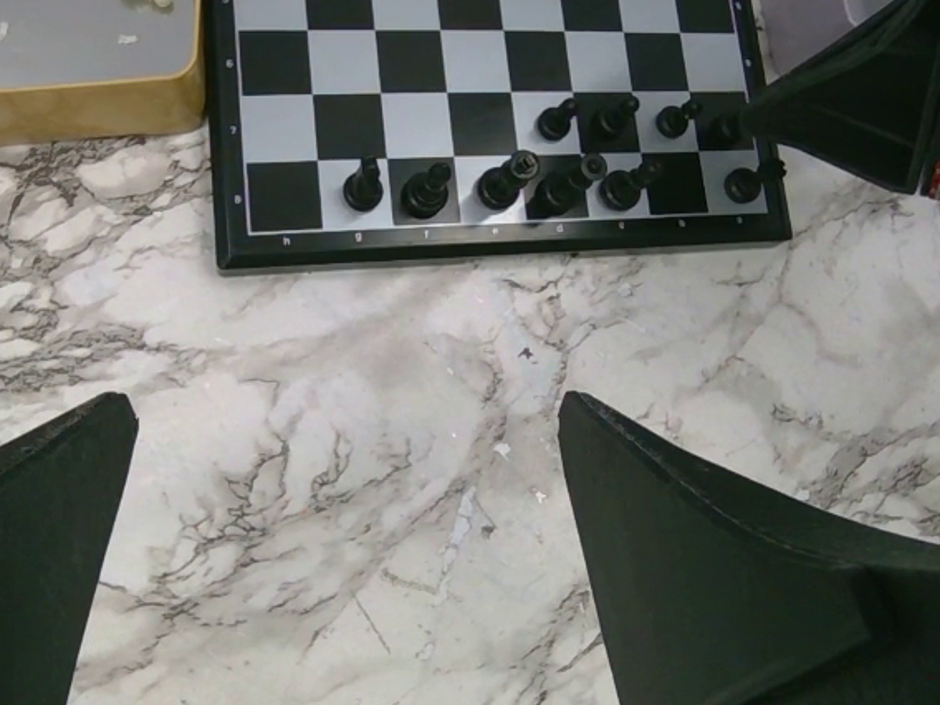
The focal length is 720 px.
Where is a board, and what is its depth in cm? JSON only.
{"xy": [409, 27], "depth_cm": 33.8}
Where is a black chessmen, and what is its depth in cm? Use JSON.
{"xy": [505, 177], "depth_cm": 30.4}
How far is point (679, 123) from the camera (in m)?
0.346
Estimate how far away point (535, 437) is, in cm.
33.6
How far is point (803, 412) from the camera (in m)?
0.360
